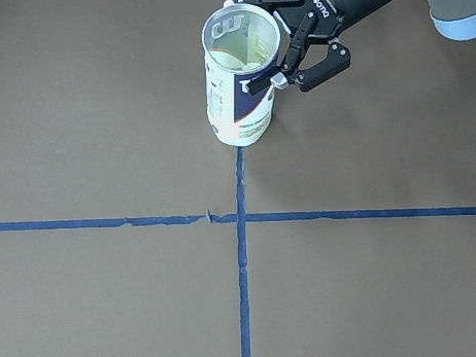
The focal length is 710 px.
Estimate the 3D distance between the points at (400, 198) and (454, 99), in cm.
15.7
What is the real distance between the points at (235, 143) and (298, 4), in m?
0.22
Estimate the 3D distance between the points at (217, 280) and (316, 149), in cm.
19.9
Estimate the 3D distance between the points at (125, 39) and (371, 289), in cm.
44.3
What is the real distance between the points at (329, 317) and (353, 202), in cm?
13.9
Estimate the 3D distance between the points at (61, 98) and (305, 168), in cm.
31.5
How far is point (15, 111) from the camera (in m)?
0.88
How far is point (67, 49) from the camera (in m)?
0.92
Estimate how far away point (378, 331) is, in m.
0.79
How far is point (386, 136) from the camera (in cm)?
88.5
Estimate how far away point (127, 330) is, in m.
0.78
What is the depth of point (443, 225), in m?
0.84
